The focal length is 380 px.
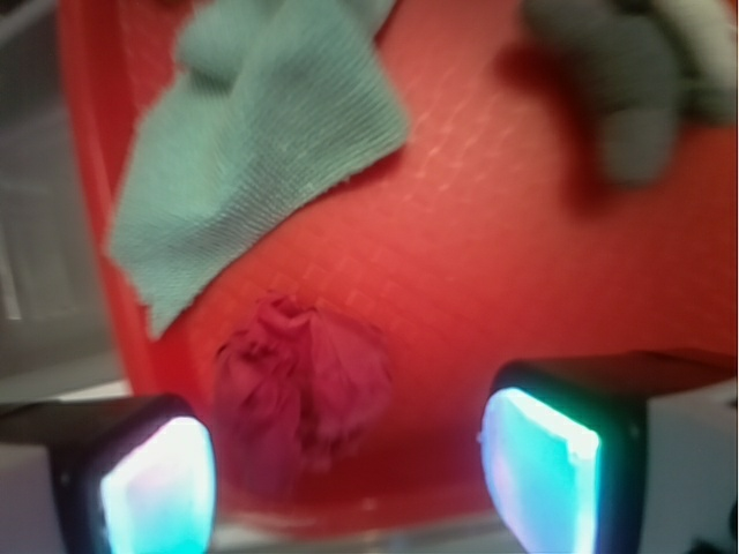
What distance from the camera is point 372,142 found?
0.105 meters

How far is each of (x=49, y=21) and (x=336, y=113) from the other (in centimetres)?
14.7

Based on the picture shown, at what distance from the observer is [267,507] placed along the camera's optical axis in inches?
4.38

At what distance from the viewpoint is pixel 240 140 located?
9.9 cm

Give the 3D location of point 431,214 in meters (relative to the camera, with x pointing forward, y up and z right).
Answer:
(0.119, 0.021, 0.025)

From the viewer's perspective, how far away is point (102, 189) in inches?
4.67

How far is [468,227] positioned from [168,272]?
95mm

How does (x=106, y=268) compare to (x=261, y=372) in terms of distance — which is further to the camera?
(x=106, y=268)

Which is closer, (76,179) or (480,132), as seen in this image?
(480,132)

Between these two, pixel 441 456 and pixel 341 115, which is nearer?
pixel 341 115

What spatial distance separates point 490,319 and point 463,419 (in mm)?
34

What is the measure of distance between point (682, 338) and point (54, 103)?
243 mm

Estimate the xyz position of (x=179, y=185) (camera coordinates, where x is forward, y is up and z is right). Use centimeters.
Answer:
(11.0, 2.9, -5.0)

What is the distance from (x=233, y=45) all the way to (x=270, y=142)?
0.035 meters

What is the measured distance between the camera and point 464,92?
116 mm

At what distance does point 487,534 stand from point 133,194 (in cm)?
15.9

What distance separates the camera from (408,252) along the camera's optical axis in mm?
121

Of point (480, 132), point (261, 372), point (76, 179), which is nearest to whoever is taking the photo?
point (261, 372)

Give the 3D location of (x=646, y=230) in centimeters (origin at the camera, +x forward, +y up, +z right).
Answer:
(11.0, 1.6, 8.9)

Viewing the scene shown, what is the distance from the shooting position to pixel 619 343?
11.2 centimetres

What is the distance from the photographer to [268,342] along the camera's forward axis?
0.101 m

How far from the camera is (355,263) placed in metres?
0.123

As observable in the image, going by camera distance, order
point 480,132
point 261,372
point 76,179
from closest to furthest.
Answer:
point 261,372
point 480,132
point 76,179
